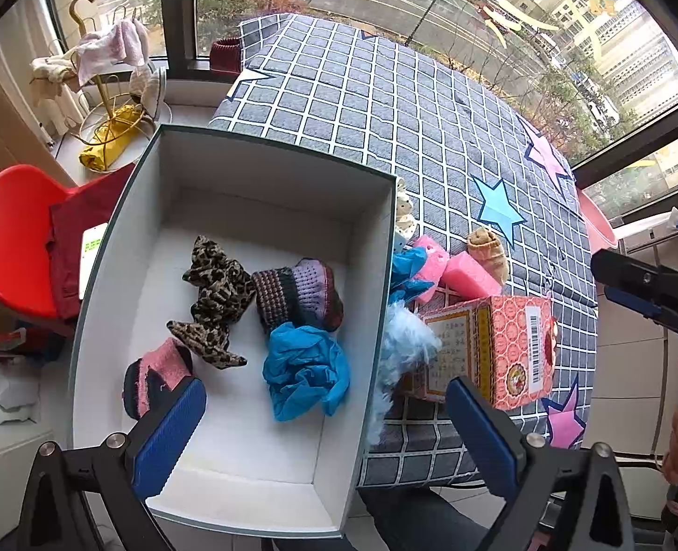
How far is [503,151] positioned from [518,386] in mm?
486

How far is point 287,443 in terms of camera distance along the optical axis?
0.231 meters

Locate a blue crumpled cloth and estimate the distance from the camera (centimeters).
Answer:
(305, 371), 20.4 centimeters

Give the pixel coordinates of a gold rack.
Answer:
(99,105)

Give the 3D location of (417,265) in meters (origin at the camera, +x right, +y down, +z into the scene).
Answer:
(0.073, -0.010, 0.263)

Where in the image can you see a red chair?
[6,231]

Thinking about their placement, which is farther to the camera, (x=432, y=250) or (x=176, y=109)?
(x=176, y=109)

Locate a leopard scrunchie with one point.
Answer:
(214, 289)

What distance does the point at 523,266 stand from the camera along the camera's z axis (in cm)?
39.1

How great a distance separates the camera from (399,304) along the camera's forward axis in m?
0.243

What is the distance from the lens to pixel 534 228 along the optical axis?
0.428 meters

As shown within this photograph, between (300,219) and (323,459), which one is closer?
(323,459)

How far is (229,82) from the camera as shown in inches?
31.30

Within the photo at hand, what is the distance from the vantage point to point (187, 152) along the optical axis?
20.9 centimetres

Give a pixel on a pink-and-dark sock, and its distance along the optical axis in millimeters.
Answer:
(155, 380), 176 millimeters

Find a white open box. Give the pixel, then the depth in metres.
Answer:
(370, 278), 0.225 metres

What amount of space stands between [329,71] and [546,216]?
0.473m

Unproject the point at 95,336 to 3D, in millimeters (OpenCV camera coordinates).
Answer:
(-172, 40, 145)

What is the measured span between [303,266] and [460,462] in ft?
0.966

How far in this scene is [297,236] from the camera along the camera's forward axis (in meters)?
0.284

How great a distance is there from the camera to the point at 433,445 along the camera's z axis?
267 mm

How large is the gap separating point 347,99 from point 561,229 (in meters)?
0.494

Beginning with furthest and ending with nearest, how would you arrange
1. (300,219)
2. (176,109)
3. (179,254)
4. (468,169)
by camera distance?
(176,109), (468,169), (300,219), (179,254)
